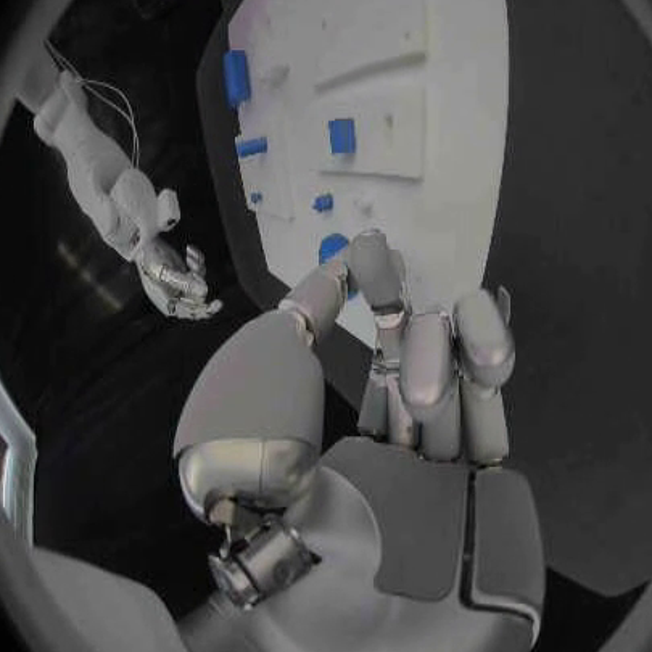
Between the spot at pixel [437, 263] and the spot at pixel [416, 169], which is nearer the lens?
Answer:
The spot at pixel [416, 169]
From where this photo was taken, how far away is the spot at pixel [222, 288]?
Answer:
1363 mm
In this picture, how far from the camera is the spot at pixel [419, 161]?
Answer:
117 mm
